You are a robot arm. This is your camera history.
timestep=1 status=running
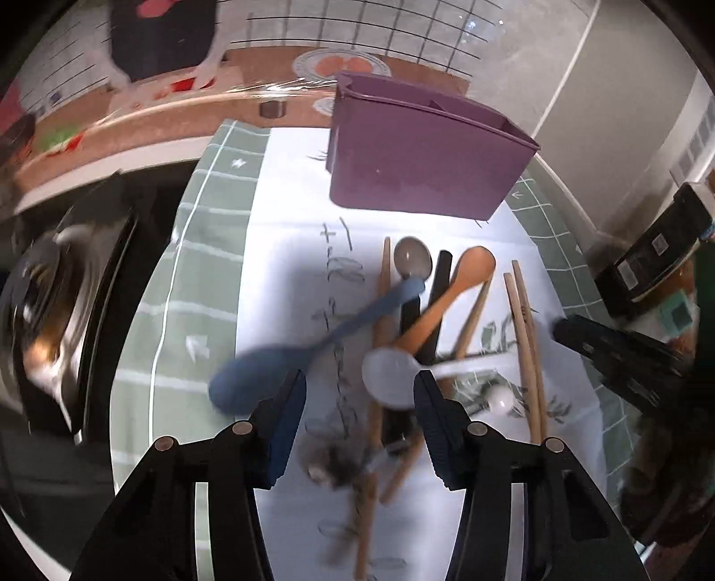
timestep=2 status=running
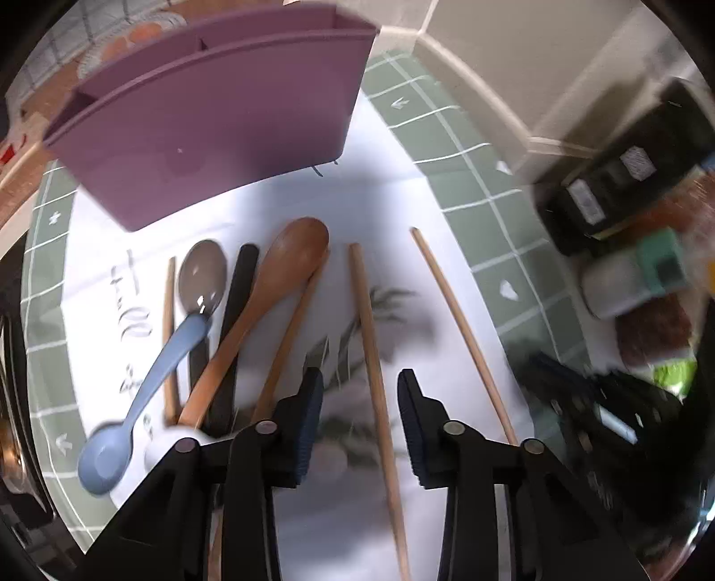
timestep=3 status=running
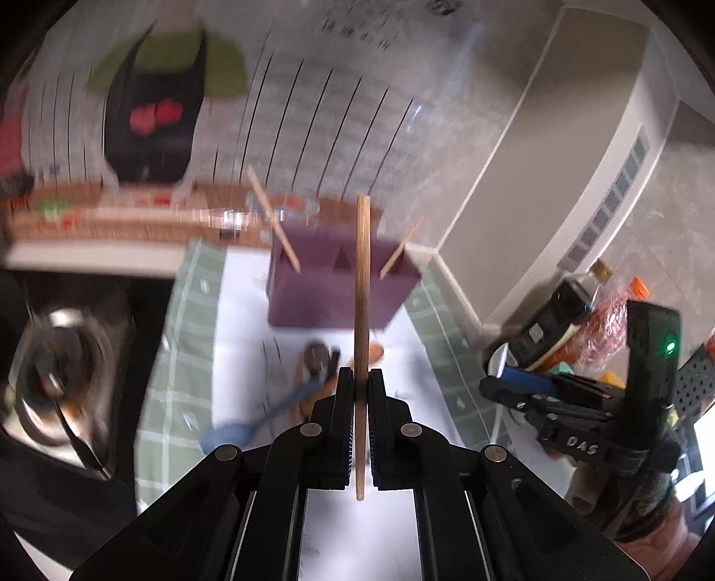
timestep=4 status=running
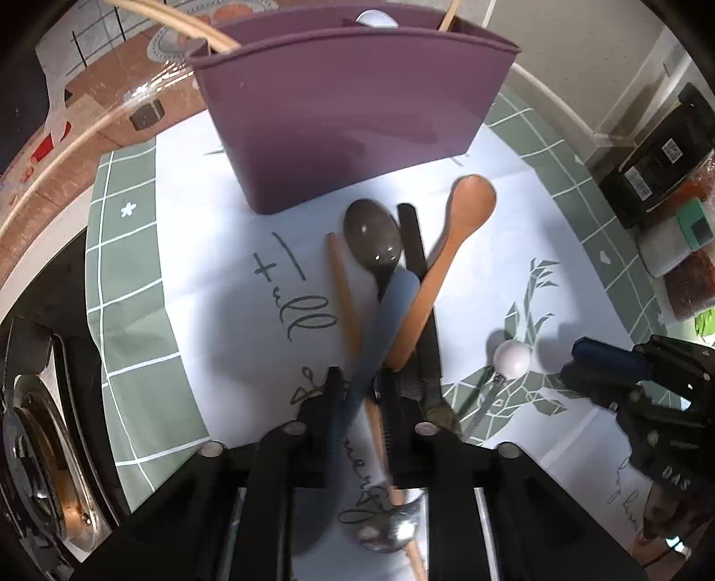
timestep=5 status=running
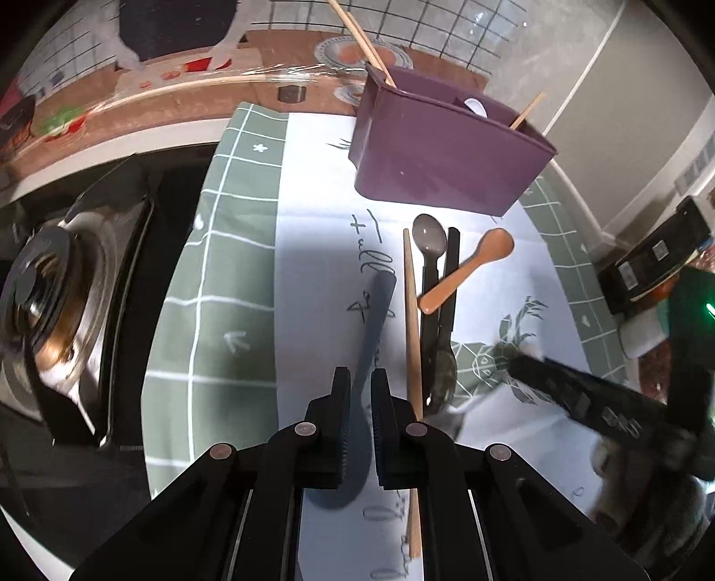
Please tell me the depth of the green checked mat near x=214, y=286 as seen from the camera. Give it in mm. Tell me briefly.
About 147mm.
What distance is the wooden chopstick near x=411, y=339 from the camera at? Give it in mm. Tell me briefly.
Close to 181mm.
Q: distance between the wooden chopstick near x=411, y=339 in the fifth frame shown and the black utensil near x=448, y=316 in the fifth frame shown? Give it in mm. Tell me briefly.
Approximately 37mm.
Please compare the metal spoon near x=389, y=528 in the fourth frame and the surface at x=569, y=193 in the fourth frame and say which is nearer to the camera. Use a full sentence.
The metal spoon near x=389, y=528 in the fourth frame is in front.
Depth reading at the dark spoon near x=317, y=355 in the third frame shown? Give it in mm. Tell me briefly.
Close to 339mm.
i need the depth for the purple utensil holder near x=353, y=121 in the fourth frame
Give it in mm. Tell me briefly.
I'd say 115mm.
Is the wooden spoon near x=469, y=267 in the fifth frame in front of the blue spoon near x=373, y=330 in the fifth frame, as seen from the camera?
No.
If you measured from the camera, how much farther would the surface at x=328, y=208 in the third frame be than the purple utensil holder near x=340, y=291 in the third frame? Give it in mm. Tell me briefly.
My estimate is 102mm.
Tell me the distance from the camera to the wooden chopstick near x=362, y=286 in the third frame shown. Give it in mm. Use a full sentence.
The wooden chopstick near x=362, y=286 in the third frame shown sits about 111mm away.
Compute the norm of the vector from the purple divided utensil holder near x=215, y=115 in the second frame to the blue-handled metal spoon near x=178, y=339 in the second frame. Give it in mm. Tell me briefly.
About 118mm, straight-line.
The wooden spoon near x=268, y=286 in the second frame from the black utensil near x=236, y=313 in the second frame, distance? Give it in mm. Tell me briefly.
About 24mm, straight-line.
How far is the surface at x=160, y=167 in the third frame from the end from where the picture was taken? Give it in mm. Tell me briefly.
I'd estimate 285mm.
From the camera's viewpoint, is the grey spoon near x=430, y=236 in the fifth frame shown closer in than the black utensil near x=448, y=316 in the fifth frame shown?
No.
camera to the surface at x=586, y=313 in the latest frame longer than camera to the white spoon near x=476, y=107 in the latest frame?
Yes.
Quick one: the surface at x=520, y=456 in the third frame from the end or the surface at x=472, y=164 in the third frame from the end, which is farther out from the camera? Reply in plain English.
the surface at x=472, y=164 in the third frame from the end
